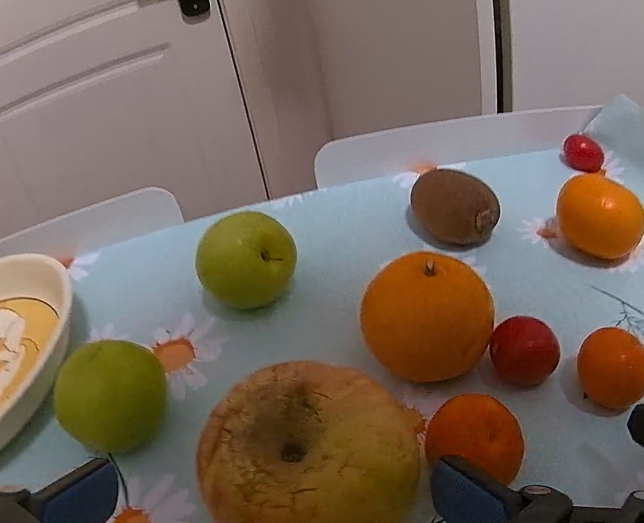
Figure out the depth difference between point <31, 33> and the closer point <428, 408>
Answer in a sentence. The distance from the camera to point <31, 33> exceeds that to point <428, 408> by 729 millimetres.
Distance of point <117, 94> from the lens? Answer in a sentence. The camera is separated from point <117, 94> by 1080 millimetres.
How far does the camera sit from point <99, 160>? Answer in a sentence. Along the camera's viewing axis, point <99, 160> is 1156 millimetres out.
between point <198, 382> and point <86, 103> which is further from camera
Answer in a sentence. Of point <198, 382> and point <86, 103>, the more remote from the camera is point <86, 103>.
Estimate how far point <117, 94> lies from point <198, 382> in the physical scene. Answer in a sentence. The Euclidean distance from point <198, 382> to point <117, 94> measures 1047 millimetres.
